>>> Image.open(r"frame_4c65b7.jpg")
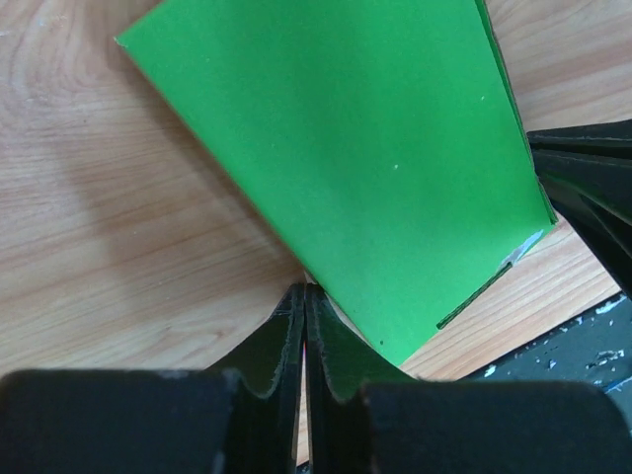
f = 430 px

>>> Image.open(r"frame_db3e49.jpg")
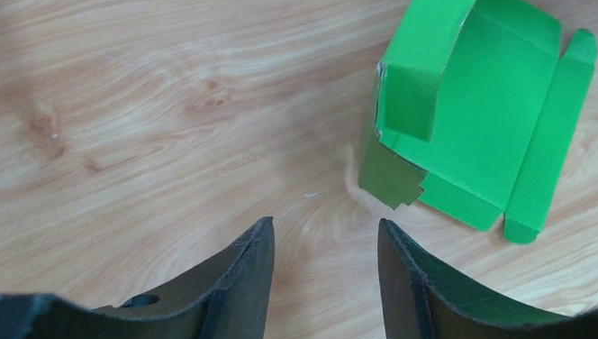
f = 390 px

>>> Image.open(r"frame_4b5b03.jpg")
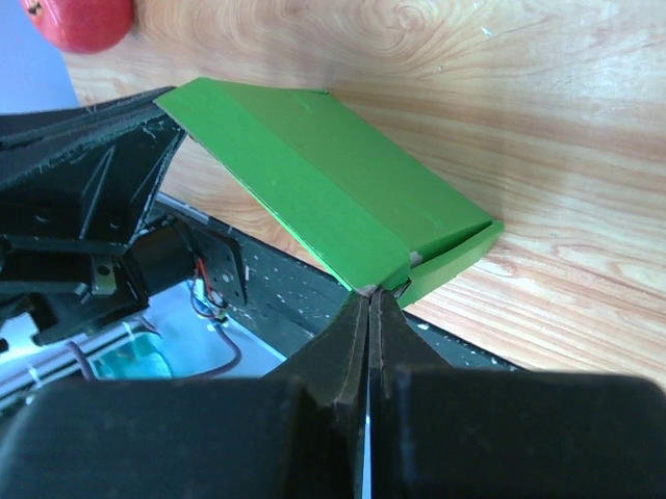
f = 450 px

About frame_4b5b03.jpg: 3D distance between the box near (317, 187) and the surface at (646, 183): 11.9 centimeters
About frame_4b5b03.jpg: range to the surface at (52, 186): 19.5 centimeters
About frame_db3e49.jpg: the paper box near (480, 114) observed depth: 23.0 centimeters
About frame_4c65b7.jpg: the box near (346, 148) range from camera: 11.8 centimeters
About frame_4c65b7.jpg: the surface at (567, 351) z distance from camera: 22.9 centimeters
